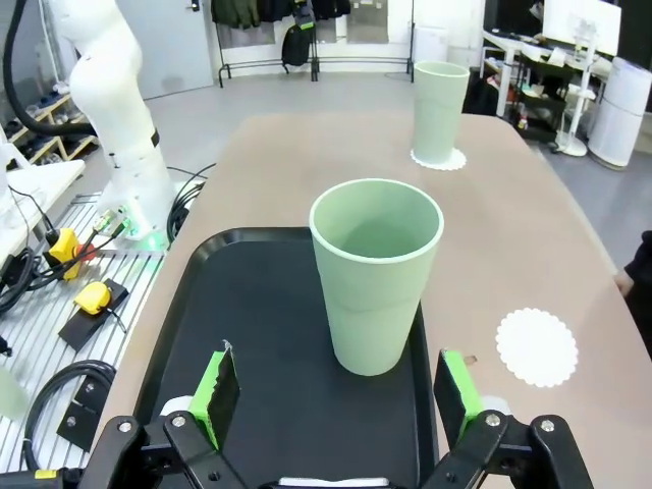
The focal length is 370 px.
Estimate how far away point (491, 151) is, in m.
0.623
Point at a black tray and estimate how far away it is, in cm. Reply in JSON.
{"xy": [256, 307], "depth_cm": 38.6}
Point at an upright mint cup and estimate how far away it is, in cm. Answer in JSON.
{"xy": [377, 276], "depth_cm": 21.2}
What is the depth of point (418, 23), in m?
3.237
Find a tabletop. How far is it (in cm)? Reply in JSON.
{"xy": [307, 153], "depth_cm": 62.5}
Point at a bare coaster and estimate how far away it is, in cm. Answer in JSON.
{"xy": [537, 347], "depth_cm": 33.1}
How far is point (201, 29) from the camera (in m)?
3.197
